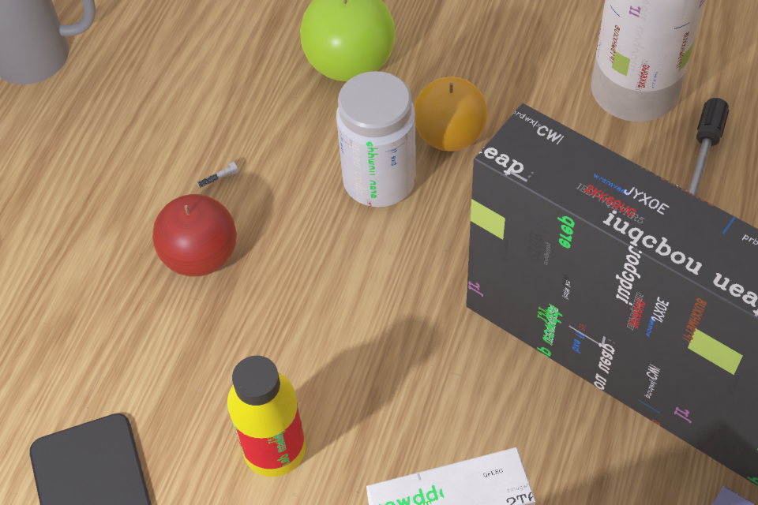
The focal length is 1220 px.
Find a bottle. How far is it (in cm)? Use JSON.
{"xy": [266, 417], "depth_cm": 80.2}
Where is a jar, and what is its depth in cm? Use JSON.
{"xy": [377, 138], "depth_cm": 92.0}
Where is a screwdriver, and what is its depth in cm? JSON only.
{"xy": [708, 135], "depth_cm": 100.3}
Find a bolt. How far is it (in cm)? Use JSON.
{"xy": [219, 174], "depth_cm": 101.0}
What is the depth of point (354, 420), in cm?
89.6
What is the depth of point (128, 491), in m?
0.864
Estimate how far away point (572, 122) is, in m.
1.037
